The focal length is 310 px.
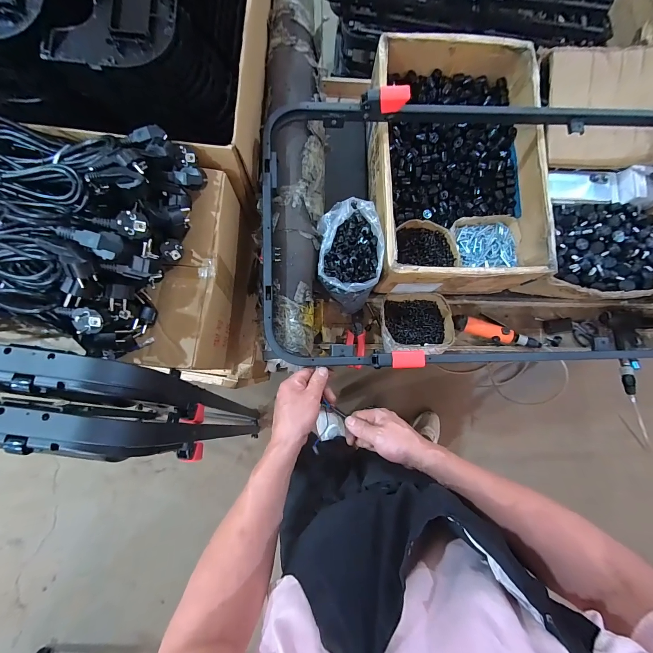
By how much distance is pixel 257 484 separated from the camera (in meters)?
0.430

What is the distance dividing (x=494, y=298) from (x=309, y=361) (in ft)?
1.849

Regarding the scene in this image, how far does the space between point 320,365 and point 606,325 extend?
0.808 meters

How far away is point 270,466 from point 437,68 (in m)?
0.907

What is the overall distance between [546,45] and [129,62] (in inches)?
35.49

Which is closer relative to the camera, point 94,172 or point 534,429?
point 94,172

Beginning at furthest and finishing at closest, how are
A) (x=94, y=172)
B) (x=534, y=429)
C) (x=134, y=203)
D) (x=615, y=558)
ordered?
(x=534, y=429)
(x=134, y=203)
(x=94, y=172)
(x=615, y=558)

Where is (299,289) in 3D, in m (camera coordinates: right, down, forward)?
(-0.050, -0.070, 0.581)

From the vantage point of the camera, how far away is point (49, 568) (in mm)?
1302

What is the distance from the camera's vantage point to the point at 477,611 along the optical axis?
0.244 meters

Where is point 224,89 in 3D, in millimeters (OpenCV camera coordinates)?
(-178, -416, 548)

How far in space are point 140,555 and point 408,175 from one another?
1846mm

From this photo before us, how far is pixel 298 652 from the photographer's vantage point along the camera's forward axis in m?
0.234

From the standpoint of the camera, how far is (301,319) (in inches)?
22.87

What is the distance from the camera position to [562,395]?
1444 millimetres

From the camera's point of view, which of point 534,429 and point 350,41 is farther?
point 534,429

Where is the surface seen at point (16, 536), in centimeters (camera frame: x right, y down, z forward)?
(-126.0, 85.1, 127.2)

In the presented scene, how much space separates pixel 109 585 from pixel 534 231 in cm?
205.1

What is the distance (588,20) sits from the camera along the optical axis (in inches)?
54.38

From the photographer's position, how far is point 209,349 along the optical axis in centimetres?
54.4

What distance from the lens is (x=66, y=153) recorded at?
45.9 cm

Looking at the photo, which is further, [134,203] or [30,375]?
[134,203]

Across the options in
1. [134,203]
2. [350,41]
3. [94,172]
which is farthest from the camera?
[350,41]
